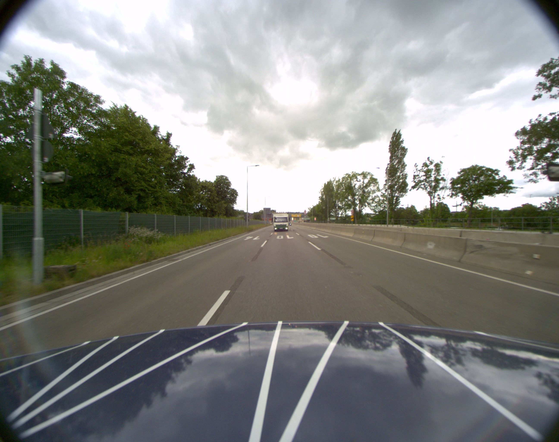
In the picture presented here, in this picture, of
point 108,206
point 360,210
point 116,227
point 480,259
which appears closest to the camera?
point 480,259

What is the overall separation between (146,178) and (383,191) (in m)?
50.1

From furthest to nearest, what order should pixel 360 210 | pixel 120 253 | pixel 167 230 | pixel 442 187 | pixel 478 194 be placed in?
pixel 360 210 > pixel 442 187 > pixel 478 194 > pixel 167 230 > pixel 120 253

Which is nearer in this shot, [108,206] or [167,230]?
[167,230]

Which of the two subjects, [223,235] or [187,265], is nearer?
[187,265]

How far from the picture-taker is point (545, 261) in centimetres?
452

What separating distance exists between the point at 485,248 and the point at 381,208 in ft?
157

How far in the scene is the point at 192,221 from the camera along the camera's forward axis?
19.3 metres

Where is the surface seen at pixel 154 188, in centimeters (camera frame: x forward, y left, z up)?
(1987, 1278, 354)

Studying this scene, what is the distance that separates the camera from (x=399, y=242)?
34.2 feet

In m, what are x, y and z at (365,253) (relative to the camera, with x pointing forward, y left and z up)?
(9.55, -4.13, -1.48)

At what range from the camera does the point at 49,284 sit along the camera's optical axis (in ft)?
16.4

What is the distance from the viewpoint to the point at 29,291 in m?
4.36

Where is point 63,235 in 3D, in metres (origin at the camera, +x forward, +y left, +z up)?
(7.97, 8.80, -0.50)

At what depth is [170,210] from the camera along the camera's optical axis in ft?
71.5

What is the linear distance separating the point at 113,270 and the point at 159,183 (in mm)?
17235

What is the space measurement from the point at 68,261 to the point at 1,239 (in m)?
1.73

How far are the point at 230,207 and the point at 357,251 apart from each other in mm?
44301

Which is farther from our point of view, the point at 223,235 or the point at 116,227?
the point at 223,235

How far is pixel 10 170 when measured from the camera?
11185 mm

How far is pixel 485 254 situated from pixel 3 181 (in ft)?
74.0

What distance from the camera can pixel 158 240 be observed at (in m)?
11.9

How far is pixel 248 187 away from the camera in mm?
34033
